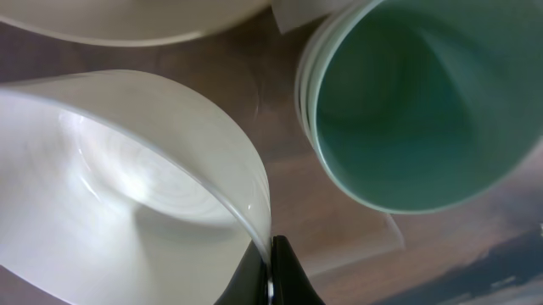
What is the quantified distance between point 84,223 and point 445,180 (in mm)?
163

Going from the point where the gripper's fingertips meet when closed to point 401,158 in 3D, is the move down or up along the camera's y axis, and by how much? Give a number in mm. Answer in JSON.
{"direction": "up", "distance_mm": 32}

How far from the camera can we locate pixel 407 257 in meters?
0.28

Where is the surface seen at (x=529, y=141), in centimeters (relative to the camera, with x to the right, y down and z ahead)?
(8.8, -0.4, 9.4)

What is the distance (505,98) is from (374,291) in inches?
10.17

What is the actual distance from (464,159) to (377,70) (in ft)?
0.30

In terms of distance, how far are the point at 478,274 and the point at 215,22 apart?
14.19 inches

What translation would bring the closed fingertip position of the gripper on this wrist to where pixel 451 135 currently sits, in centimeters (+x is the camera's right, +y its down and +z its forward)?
(8.0, -4.2, 2.5)

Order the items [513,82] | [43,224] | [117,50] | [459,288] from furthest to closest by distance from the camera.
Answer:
[459,288], [117,50], [43,224], [513,82]

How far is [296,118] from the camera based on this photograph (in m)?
0.21

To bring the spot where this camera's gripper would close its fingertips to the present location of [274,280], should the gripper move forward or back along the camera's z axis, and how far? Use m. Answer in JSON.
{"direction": "back", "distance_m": 0.029}

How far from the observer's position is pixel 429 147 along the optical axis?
0.408 ft

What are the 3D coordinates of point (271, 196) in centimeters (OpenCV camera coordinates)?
(0.0, 3.8, 24.1)

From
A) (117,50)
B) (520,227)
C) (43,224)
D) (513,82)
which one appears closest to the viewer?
(513,82)

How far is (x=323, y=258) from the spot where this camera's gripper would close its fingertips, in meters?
0.20

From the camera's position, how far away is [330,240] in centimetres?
26.4

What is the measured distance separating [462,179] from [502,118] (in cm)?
2.8

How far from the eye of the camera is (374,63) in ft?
0.59

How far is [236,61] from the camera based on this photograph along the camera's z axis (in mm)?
196

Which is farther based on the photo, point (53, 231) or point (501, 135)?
point (53, 231)

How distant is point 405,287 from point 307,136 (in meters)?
0.21

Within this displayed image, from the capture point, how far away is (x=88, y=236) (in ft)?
0.44

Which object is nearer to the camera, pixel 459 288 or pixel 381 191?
pixel 381 191

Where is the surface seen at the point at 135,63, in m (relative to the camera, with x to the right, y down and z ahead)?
(-0.096, -0.063, 0.193)

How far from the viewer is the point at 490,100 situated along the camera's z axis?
110 millimetres

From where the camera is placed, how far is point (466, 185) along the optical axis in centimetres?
10.0

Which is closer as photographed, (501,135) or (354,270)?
(501,135)
